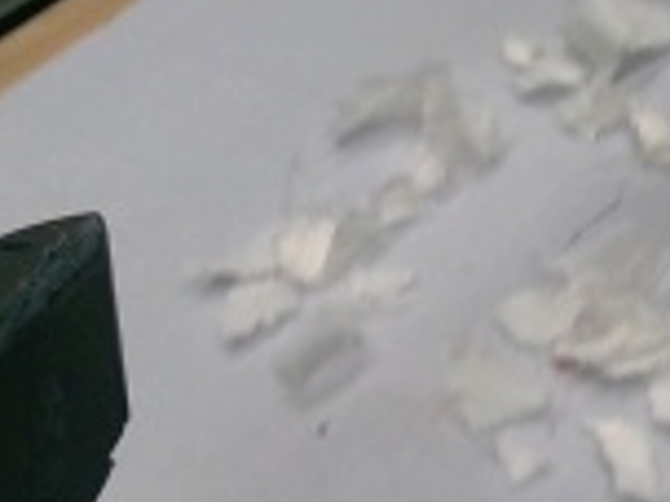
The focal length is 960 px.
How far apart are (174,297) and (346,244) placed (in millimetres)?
56

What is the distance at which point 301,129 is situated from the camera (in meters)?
0.350

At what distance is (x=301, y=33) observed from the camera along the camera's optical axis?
0.403 metres

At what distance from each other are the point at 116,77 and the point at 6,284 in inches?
13.43

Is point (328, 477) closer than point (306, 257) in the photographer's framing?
Yes

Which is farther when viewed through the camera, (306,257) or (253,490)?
(306,257)

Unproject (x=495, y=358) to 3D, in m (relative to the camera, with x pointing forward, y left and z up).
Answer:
(0.244, -0.042, -0.028)

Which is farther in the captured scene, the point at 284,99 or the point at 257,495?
the point at 284,99

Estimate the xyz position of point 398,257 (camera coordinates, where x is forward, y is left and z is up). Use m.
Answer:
(0.285, -0.019, -0.002)

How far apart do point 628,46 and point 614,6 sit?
0.088ft

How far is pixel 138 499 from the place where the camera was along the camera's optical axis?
0.246 metres

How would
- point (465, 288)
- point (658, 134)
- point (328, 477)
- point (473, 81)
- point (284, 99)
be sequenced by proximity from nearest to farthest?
point (328, 477) → point (465, 288) → point (658, 134) → point (473, 81) → point (284, 99)

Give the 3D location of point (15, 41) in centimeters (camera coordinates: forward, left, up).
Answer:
(53.4, 17.0, 11.1)

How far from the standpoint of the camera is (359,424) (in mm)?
242

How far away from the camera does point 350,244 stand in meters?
0.296

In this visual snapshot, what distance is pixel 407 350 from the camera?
0.257 meters

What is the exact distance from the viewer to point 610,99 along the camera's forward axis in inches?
12.23

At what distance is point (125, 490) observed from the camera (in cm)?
24.9

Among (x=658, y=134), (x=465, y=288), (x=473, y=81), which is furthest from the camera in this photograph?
(x=473, y=81)

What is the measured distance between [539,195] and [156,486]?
138 mm

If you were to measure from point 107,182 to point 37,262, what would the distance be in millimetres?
270

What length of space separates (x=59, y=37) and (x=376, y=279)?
1.013 feet

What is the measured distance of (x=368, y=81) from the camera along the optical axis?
36.2 centimetres
